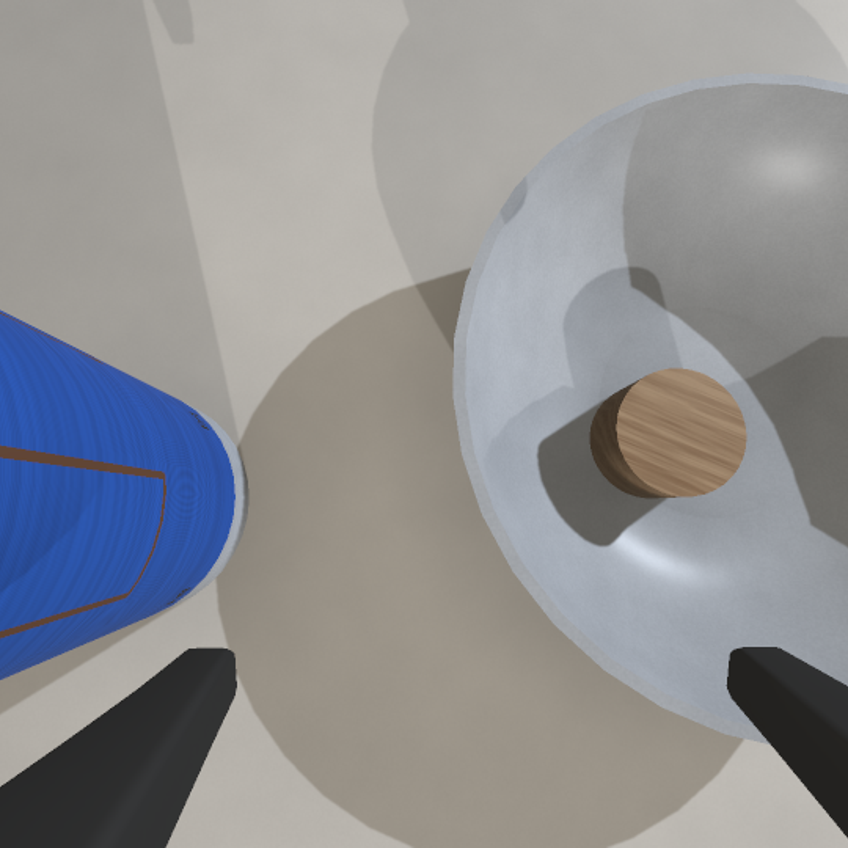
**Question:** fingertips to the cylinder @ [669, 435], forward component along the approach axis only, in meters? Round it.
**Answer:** 0.07 m

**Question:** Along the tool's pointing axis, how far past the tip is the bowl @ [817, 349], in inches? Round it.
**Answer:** 4 in

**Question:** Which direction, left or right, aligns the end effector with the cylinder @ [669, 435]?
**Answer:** right

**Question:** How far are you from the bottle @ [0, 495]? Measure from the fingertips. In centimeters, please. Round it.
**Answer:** 7 cm

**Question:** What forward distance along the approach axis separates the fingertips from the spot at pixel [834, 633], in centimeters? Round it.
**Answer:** 6 cm

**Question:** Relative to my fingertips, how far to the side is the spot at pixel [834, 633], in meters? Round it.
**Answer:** right 0.10 m

